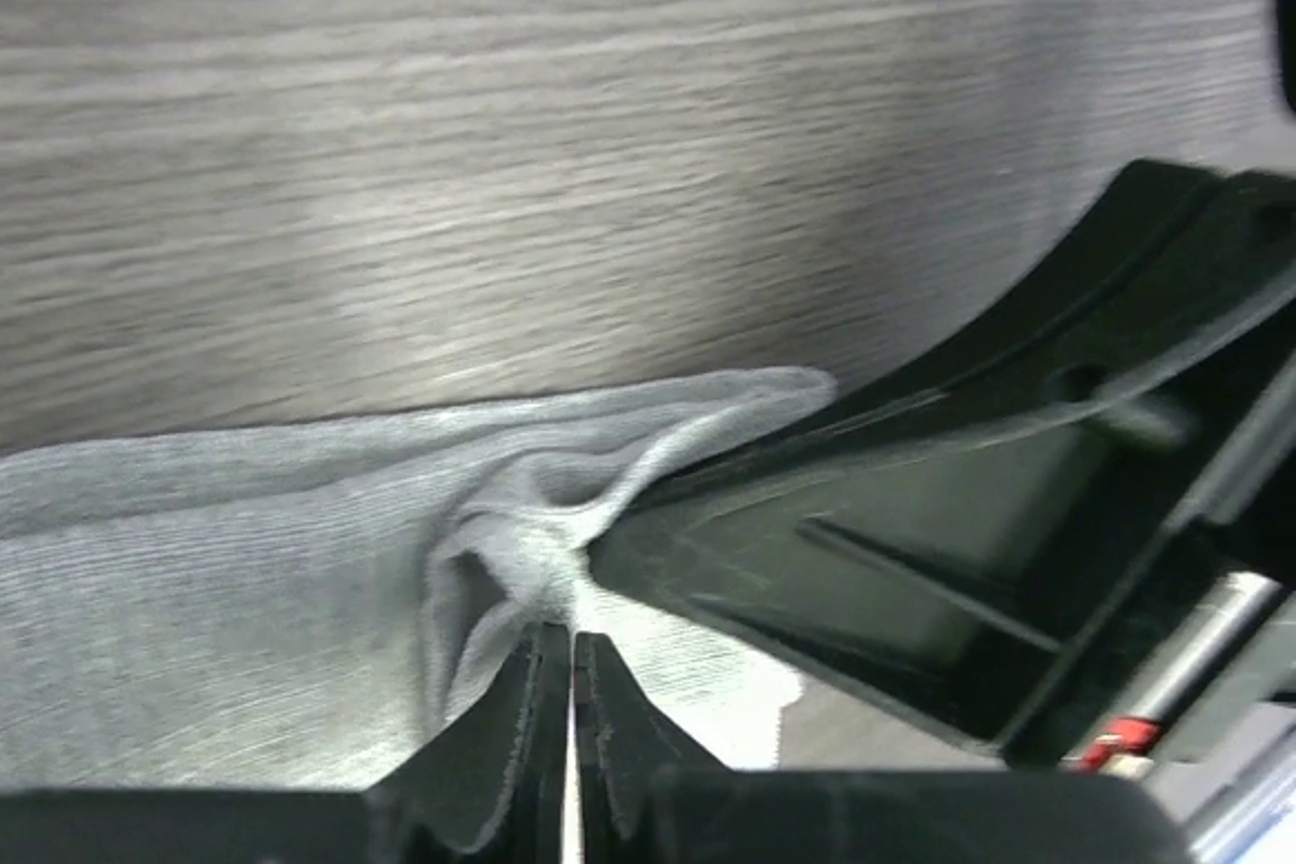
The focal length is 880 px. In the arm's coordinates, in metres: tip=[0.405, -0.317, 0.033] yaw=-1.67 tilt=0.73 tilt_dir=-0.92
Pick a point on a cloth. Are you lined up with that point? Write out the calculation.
Cloth: at (256, 605)
Going straight down, the gripper lands at: (522, 605)
Offset right in the image ≈ -0.046 m
Offset up in the image ≈ 0.012 m
Image right, in the arm's axes = (cos(yaw), sin(yaw)) = (cos(-1.67), sin(-1.67)) = (-0.099, -0.995)
Image up, in the arm's axes = (-sin(yaw), cos(yaw)) = (0.995, -0.099)
Move = offset right × image right + offset up × image up = -0.046 × (-0.099, -0.995) + 0.012 × (0.995, -0.099) = (0.016, 0.045) m
Goal = tip + move = (0.405, -0.317) + (0.016, 0.045) = (0.421, -0.272) m
Length of the move = √(0.016² + 0.045²) = 0.048 m
Lined up (within 0.02 m)? 0.048 ≥ 0.02, so no
